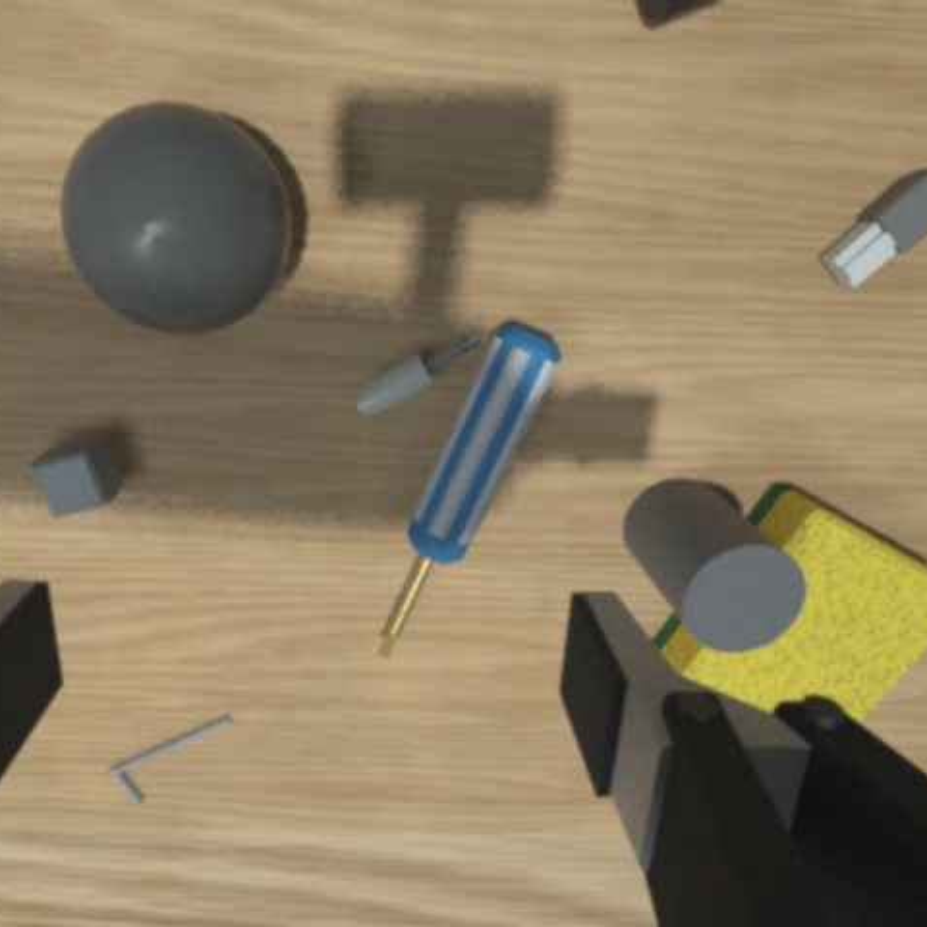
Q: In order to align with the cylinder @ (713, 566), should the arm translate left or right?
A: Easy: right.
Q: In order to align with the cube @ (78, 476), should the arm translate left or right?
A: Easy: left.
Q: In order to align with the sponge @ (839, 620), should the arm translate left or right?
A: Easy: right.
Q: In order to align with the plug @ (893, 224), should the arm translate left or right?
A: Easy: right.
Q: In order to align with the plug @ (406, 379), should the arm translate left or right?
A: Easy: right.
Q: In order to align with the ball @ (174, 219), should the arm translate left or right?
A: Easy: left.
